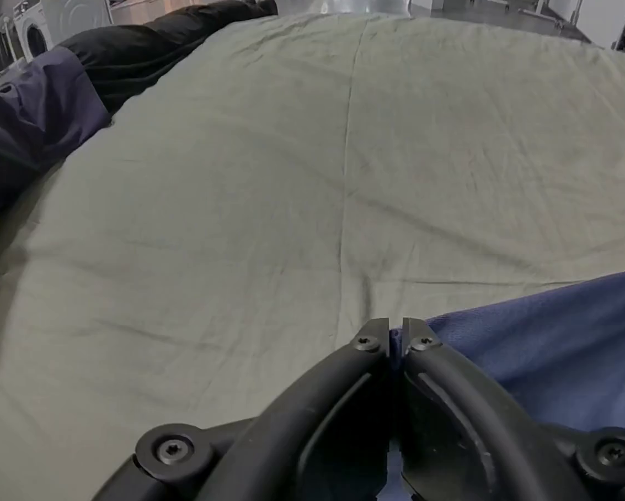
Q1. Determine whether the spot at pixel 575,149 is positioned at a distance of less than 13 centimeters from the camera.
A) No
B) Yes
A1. A

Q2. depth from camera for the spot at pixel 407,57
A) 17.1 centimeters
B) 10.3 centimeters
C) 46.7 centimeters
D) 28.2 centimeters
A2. C

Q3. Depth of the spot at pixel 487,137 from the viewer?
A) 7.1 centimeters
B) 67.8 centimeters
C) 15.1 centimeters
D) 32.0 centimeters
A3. D

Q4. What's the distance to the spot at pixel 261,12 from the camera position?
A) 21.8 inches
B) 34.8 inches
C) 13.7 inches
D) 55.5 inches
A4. B

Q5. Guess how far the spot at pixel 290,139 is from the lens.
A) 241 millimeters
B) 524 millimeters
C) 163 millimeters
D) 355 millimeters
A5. D

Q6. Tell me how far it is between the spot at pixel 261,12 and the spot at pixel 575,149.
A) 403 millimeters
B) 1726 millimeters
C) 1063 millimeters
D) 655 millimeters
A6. C

